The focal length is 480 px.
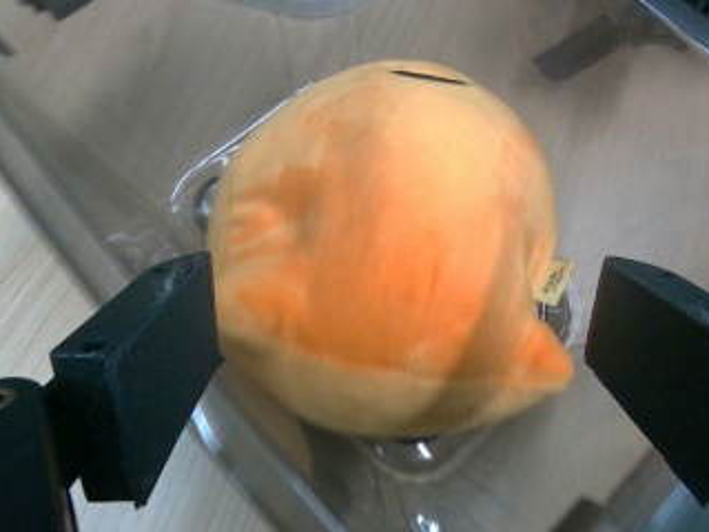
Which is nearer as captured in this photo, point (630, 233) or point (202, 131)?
point (630, 233)

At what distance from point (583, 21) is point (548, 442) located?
24.6 centimetres

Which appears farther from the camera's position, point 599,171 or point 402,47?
point 402,47

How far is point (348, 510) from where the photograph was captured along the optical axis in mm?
210

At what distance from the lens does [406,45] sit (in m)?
0.286

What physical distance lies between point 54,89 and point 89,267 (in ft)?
0.381

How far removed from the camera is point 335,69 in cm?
28.1

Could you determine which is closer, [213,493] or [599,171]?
[213,493]

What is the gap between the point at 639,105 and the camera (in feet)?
0.891

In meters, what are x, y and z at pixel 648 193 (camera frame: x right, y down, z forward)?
(0.158, -0.039, 0.255)

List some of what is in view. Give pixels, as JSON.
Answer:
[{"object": "orange plush toy", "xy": [388, 247]}, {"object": "clear plastic container", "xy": [56, 145]}]

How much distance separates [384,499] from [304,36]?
10.12 inches

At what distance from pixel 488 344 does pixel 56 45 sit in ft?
1.022

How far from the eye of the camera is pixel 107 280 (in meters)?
0.243

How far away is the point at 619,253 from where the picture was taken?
24.5cm

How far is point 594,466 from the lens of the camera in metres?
0.212

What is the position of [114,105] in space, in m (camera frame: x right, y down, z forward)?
(-0.138, -0.092, 0.276)

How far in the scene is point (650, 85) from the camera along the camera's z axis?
276 millimetres
